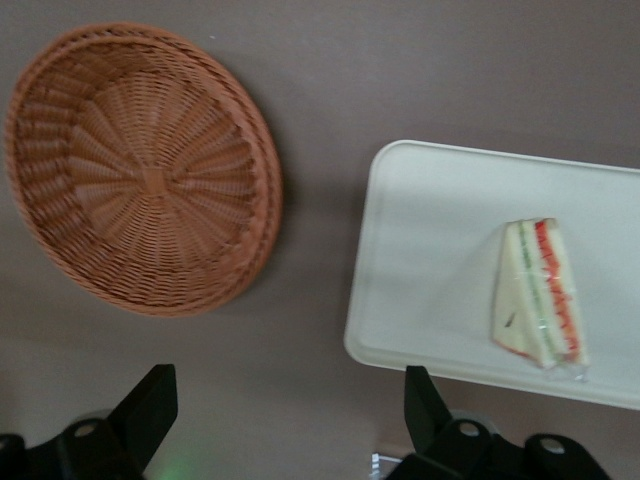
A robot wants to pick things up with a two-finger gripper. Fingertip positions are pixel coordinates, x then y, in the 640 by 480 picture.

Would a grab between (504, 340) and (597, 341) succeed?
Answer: Yes

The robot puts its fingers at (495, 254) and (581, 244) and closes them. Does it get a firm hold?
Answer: No

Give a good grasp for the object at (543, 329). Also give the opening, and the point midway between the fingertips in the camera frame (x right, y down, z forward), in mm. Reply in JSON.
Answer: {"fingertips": [[500, 348], [594, 361]], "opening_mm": 85, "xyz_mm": [210, 103, 362]}

